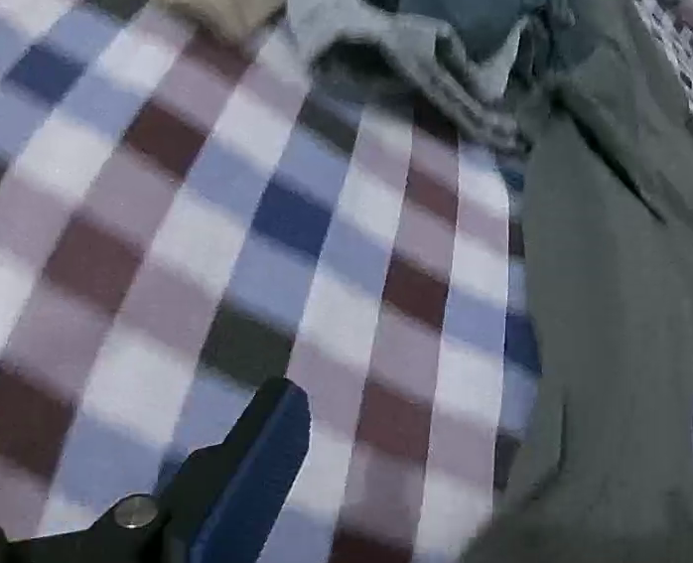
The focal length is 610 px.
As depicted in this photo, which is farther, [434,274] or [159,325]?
[434,274]

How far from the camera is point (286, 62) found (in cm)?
23.5

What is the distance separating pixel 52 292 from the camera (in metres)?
0.153

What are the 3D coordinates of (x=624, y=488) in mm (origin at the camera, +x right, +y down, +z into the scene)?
(102, 82, 209)

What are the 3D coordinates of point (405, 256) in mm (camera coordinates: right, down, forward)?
(21, -9, 217)

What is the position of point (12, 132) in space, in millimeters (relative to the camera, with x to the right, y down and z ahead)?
(-105, -41, 164)

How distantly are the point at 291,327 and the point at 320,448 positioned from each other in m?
0.036

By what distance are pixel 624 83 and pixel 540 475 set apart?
0.246m

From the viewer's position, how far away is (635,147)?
12.62 inches

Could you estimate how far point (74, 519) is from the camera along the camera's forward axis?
13.8cm

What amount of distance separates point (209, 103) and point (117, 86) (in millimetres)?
34

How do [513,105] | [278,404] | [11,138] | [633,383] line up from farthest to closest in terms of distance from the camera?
[513,105], [633,383], [11,138], [278,404]

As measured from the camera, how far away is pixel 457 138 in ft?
0.910

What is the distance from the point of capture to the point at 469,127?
0.272 m

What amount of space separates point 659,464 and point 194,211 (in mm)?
201

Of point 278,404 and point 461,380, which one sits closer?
point 278,404

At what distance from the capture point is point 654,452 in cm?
22.3

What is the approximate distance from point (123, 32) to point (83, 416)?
0.133 m

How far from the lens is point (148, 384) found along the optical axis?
15.6 centimetres

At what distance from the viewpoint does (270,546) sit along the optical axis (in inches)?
6.09

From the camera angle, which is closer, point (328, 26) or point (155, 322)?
point (155, 322)

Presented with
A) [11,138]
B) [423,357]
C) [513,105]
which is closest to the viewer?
[11,138]

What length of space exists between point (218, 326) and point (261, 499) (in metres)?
0.082
